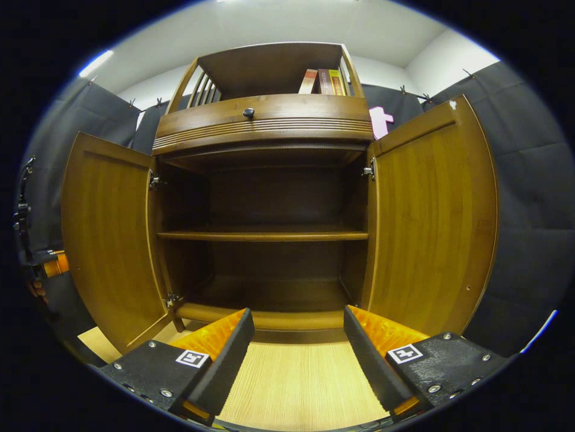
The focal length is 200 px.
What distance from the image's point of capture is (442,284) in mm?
166

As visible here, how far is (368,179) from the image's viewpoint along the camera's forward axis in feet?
1.27

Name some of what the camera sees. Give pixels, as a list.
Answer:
- counter (295, 384)

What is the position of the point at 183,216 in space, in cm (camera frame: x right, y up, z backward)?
(-33.4, 0.1, -55.1)

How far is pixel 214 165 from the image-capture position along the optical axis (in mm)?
561

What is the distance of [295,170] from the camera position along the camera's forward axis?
0.70 m

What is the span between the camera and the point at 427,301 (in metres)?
0.19

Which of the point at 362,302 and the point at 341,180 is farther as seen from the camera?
the point at 341,180

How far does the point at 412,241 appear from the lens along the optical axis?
9.54 inches

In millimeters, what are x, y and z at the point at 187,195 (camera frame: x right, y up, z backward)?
(-333, 80, -576)

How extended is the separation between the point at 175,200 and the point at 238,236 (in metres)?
0.28

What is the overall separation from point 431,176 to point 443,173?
0.080ft

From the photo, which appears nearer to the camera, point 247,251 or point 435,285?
point 435,285

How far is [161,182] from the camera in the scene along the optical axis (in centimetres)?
43.4

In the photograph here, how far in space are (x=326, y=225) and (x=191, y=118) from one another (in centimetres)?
52.7

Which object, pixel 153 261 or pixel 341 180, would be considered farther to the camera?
pixel 341 180

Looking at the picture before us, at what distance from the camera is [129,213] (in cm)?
32.6

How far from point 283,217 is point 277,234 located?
0.996 ft
